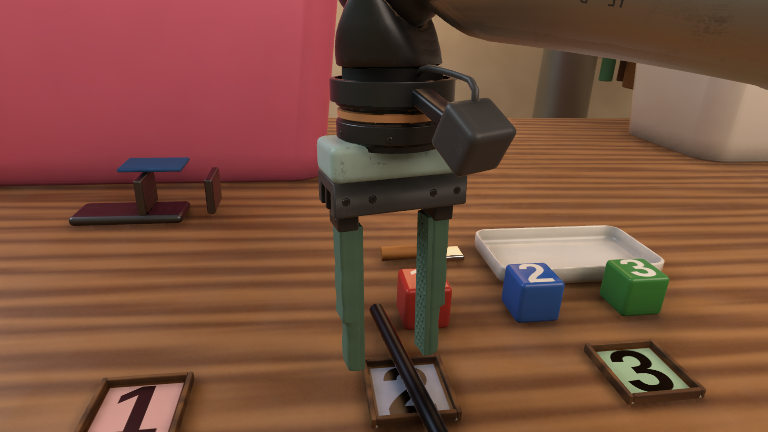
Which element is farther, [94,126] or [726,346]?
[94,126]

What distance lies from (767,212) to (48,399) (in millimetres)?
876

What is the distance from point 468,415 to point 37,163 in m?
0.69

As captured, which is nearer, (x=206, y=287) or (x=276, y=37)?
(x=206, y=287)

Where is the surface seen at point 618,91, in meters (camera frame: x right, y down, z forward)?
(1.441, -0.765, 3.001)

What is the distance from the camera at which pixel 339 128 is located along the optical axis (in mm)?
268

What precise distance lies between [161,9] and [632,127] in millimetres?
1014

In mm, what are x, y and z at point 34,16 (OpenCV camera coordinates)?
(-436, -249, 609)

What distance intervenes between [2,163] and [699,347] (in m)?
0.86

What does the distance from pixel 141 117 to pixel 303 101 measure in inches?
8.88

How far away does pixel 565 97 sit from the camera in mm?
1862

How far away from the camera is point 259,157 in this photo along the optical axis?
73.4 cm

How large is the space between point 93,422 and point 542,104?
6.208 feet

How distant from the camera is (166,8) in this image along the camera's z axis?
2.055 ft

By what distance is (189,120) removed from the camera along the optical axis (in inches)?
27.35

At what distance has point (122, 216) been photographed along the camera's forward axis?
0.59 meters

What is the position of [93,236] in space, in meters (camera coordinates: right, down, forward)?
(-0.334, 0.024, 0.561)

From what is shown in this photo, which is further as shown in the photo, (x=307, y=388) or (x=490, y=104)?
(x=307, y=388)

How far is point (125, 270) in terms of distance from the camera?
0.49m

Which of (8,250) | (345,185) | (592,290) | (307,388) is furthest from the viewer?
(8,250)

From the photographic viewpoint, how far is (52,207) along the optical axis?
2.090 feet

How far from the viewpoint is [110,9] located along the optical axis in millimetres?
618

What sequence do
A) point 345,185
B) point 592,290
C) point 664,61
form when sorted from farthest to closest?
point 592,290 > point 345,185 > point 664,61
